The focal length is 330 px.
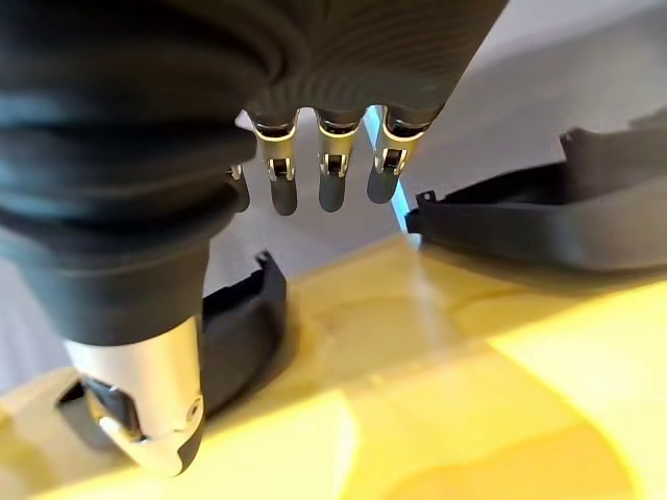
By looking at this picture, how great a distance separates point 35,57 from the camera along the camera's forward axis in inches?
1.62

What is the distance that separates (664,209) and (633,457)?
94mm

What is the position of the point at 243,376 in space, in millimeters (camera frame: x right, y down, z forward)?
(-37, 54, 162)

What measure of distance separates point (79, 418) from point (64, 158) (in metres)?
0.194

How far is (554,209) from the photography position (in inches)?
5.84

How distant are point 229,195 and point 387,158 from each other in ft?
0.369

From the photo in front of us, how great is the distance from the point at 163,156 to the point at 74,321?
0.041 m

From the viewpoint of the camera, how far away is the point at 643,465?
10.8 centimetres

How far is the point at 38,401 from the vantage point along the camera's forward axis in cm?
22.0

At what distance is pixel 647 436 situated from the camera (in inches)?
4.37

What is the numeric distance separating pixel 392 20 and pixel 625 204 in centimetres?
13.4

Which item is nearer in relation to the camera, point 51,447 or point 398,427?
point 398,427

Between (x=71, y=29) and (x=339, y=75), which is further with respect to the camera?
(x=339, y=75)

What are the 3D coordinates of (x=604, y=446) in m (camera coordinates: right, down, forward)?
(0.099, 0.063, 0.113)

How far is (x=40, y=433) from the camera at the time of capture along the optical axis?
0.191 m

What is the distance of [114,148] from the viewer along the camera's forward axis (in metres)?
0.048

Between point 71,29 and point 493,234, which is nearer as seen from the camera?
point 71,29

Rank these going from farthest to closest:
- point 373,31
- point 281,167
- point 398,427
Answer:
1. point 281,167
2. point 398,427
3. point 373,31

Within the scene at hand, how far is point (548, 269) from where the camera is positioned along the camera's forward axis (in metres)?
0.153

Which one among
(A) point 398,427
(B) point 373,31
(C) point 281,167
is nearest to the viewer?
(B) point 373,31

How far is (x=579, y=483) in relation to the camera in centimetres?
10.9

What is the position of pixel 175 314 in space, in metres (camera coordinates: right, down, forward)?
(-0.033, 0.011, 0.076)
